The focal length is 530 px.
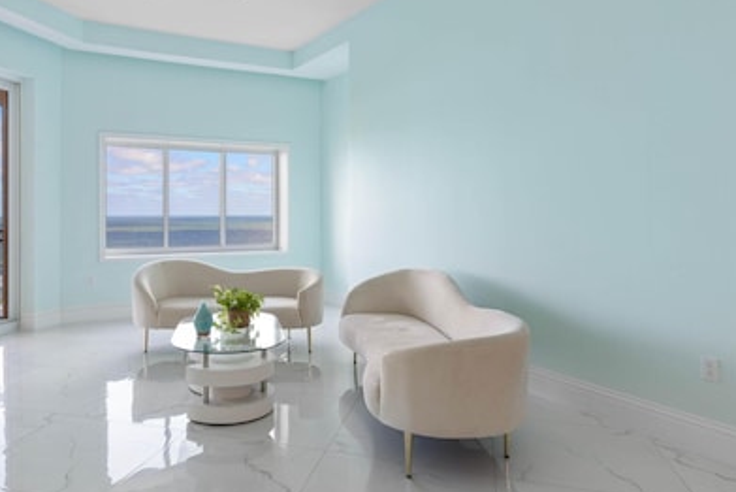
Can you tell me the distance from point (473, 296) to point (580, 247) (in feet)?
3.10

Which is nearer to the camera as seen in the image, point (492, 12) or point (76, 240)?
point (492, 12)

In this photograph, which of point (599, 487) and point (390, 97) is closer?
point (599, 487)

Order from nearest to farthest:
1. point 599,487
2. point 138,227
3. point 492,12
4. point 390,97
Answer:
point 599,487 < point 492,12 < point 390,97 < point 138,227

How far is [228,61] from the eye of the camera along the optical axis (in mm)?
6072

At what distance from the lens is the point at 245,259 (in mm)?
6666

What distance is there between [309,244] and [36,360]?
12.4 feet

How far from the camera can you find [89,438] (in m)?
2.74

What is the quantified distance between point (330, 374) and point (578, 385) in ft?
5.46

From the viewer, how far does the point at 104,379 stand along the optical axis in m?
3.70

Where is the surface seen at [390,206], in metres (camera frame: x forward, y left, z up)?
(5.07, -0.18, 0.38)

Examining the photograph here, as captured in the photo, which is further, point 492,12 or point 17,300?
point 17,300

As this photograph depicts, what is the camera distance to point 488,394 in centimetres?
265

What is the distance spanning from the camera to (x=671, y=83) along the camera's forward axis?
3.04 meters

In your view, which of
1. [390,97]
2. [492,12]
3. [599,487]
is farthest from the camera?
[390,97]

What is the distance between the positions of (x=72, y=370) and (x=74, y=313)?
6.36ft

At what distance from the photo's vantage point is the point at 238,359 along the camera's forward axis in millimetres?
3439

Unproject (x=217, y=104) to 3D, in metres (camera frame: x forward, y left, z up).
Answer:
(6.38, 1.91, 1.78)

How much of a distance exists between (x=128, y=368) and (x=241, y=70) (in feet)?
13.2

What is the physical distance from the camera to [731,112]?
2.84 metres

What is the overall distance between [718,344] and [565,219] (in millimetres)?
1007

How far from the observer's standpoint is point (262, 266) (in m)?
6.79

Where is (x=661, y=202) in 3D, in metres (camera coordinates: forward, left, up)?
(3.13, -1.52, 0.24)
